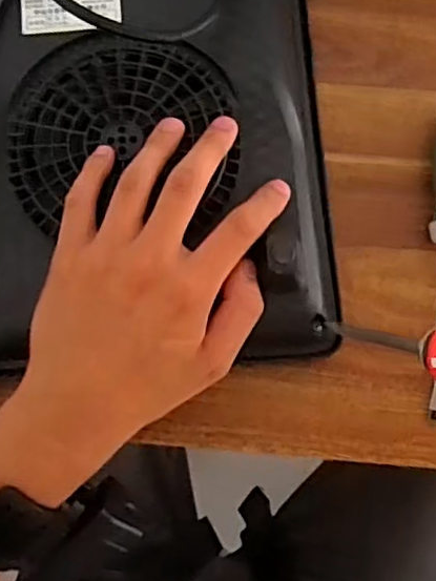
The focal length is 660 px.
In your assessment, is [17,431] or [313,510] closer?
[17,431]

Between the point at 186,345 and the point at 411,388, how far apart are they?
5.48 inches

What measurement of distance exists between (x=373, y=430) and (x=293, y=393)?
1.91 inches

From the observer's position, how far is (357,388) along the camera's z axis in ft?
1.239

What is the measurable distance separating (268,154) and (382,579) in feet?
1.077

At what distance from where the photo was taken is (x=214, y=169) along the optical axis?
1.090ft

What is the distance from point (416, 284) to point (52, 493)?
22.8 cm

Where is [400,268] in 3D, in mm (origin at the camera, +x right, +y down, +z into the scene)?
(107, -14, 391)

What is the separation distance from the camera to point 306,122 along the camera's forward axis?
0.378 m

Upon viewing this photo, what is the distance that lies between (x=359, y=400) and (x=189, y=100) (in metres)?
0.191

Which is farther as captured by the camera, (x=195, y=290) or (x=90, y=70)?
(x=90, y=70)

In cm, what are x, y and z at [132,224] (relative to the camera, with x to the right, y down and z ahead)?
(-4.1, -3.2, 31.8)

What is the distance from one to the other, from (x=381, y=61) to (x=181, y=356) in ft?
0.770

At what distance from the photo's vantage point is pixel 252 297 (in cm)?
33.0

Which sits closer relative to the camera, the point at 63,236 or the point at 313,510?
the point at 63,236

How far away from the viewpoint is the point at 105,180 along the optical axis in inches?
13.05

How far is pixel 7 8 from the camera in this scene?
14.03 inches

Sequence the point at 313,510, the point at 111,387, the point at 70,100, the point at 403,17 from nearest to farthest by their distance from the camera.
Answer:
1. the point at 111,387
2. the point at 70,100
3. the point at 403,17
4. the point at 313,510

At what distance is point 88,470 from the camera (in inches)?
12.56

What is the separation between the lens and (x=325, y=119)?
40.6 cm

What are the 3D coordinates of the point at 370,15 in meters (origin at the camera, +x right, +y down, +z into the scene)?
(0.098, -0.178, 0.418)

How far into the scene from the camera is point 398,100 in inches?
16.07

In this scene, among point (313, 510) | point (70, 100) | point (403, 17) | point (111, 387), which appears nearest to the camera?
point (111, 387)
